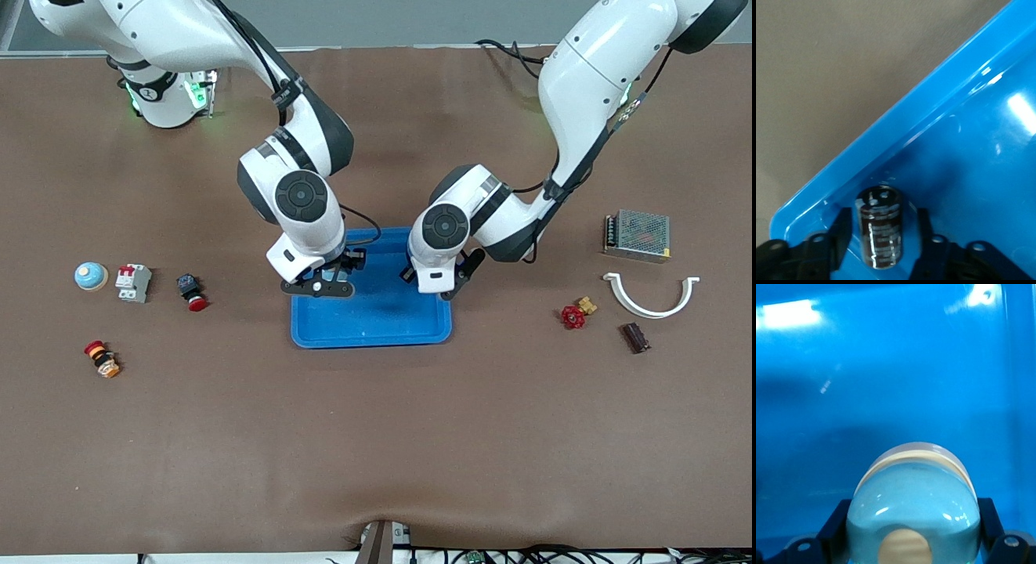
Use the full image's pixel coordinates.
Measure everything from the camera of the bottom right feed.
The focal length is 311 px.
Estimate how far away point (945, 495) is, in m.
0.122
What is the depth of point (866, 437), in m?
0.246
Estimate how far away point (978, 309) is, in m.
0.223
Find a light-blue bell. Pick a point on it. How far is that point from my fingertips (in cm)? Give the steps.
Where the fingertips would meet: at (915, 511), depth ~ 16.4 cm
Light-blue bell: at (914, 513), depth ~ 11.6 cm
Ahead = object depth - fingertip depth = 11.6 - 16.4 = -4.8 cm
Right of the fingertips ~ 0.3 cm
Down from the fingertips ~ -1.6 cm
Straight-line distance = sqrt(ahead**2 + right**2 + down**2) = sqrt((-4.8)**2 + 0.3**2 + (-1.6)**2) = 5.1 cm
